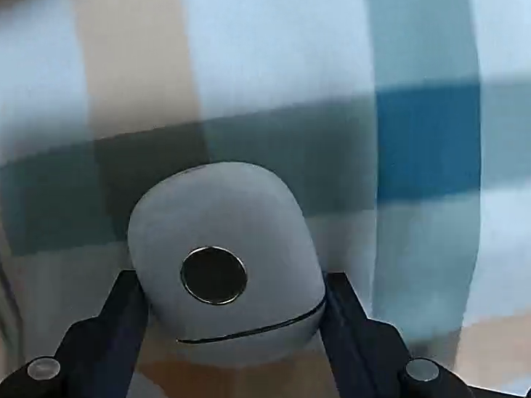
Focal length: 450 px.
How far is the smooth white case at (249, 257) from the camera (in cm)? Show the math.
True size ~ 4.4 cm
Endpoints: (146, 296), (310, 235)
Size in pixels = sqrt((310 - 146)**2 + (296 - 235)**2) = 175 px
Depth = focal length * true size / size in pixels = 450 * 4.4 / 175 = 11.3 cm
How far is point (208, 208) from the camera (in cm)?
10.3
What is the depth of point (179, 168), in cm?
11.8
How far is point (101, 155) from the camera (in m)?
0.120
